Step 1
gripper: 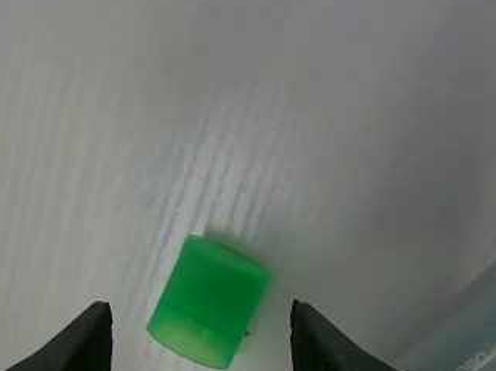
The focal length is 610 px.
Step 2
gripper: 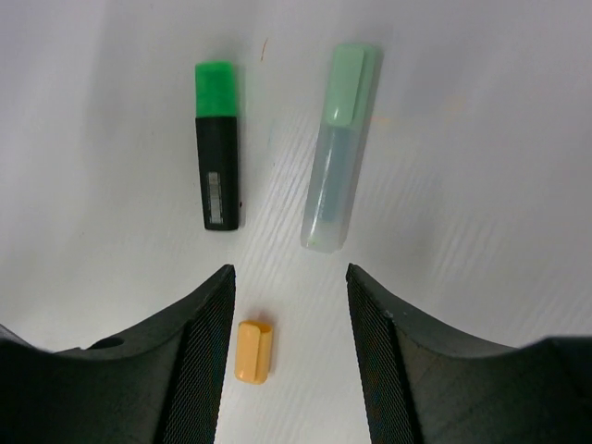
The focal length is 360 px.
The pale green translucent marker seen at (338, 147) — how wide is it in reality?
~1.0 in
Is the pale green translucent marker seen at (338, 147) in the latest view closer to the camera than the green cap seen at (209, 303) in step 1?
No
